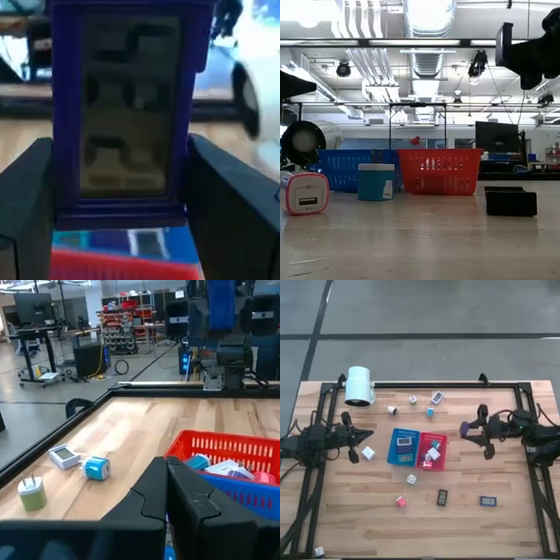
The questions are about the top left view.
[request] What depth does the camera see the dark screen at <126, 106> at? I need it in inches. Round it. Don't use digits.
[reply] three inches
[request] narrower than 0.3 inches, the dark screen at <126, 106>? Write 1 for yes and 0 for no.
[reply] 0
